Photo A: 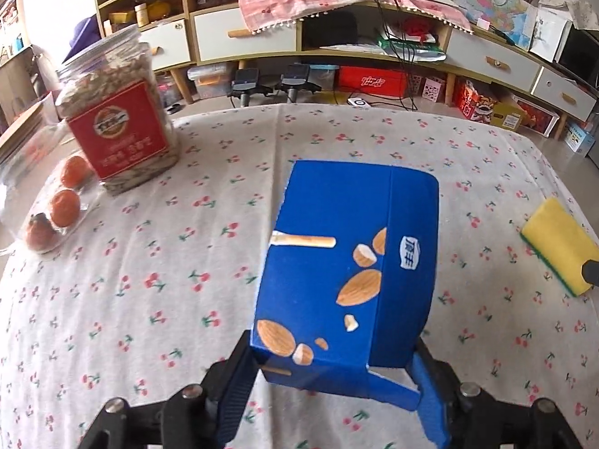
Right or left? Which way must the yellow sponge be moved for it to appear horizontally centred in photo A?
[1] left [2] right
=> 1
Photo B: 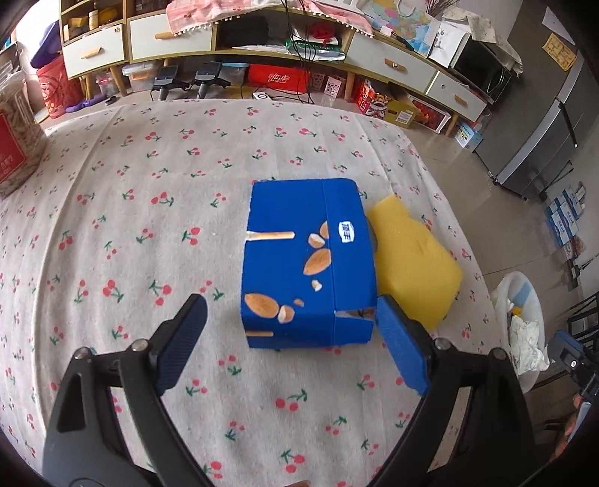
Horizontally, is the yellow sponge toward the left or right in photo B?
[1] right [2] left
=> 1
